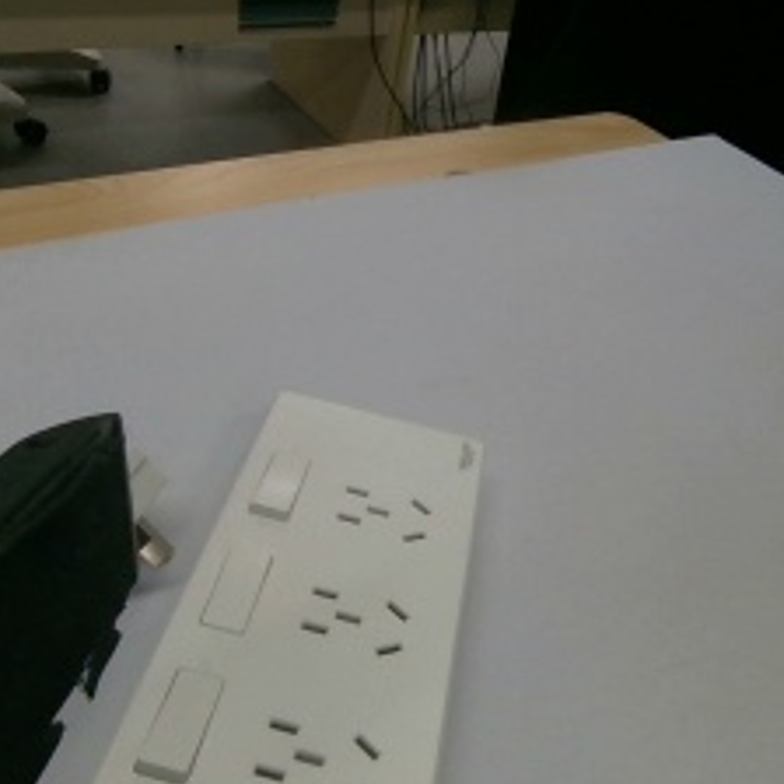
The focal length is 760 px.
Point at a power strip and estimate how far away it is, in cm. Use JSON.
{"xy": [285, 719], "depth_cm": 20.6}
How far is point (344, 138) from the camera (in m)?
1.885
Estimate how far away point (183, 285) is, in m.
0.382
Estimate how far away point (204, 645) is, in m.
0.217
